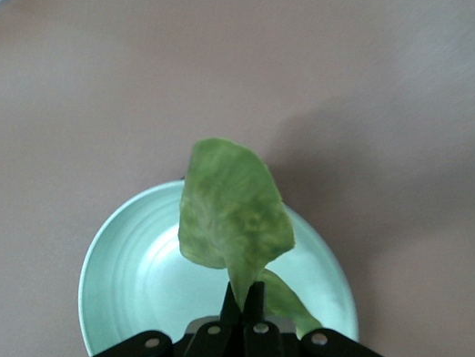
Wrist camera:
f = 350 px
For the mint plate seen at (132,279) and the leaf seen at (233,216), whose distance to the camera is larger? the mint plate
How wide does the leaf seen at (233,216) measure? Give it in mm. 57 millimetres
